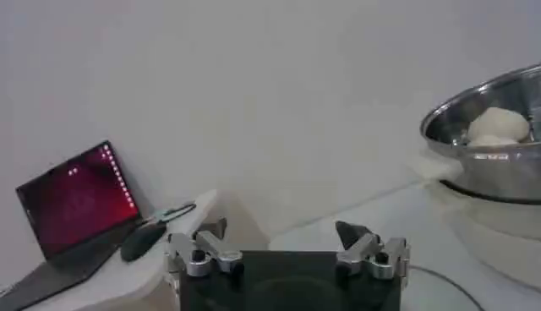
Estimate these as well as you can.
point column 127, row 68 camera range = 72.9 cm.
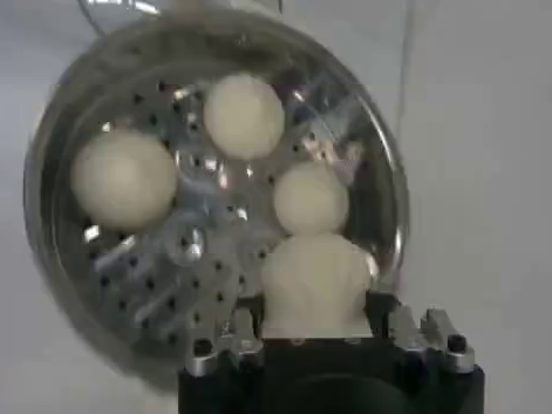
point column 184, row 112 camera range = 35.0 cm.
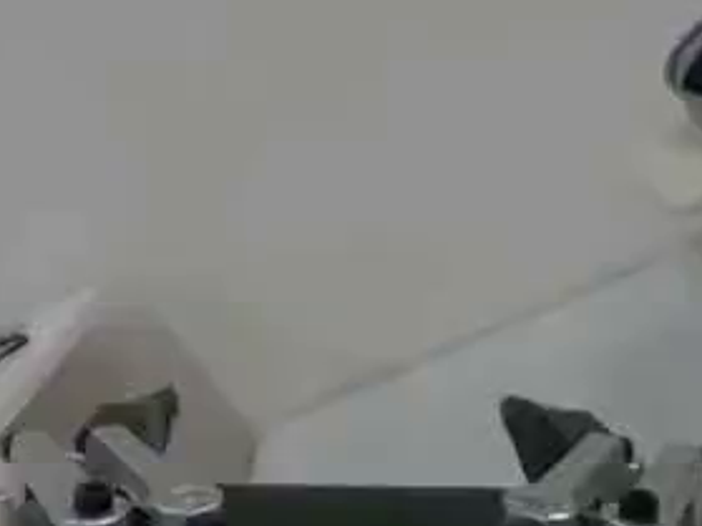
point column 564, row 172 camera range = 70.3 cm.
